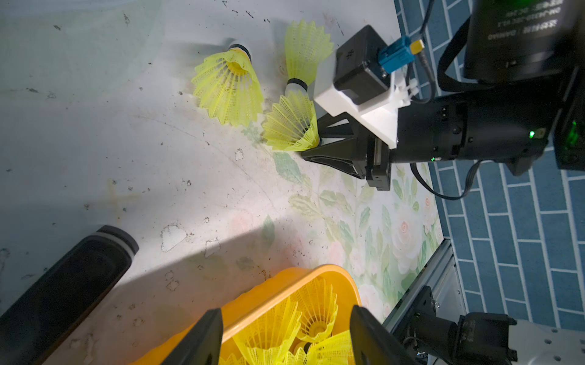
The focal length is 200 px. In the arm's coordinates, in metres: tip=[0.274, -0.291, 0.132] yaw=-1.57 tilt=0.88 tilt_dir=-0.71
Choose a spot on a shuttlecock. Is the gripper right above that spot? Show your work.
Shuttlecock: at (226, 82)
Spot straight below the gripper: (206, 270)
Offset right in the image ≈ 0.003 m
Offset up in the image ≈ 0.167 m
Image right, in the arm's axes = (cos(yaw), sin(yaw)) = (cos(-1.57), sin(-1.57)) = (0.001, -1.000)
Image up, in the arm's axes = (-sin(yaw), cos(yaw)) = (1.000, 0.001)
Move = offset right * image right + offset up * image up = 0.003 * (0.001, -1.000) + 0.167 * (1.000, 0.001) = (0.167, -0.003) m
Target = tip + move = (0.274, -0.291) + (0.167, -0.003) = (0.441, -0.294) m
Distance to move = sqrt(0.167^2 + (-0.003)^2) = 0.167 m
Lined up (within 0.02 m)? 0.167 >= 0.02, so no
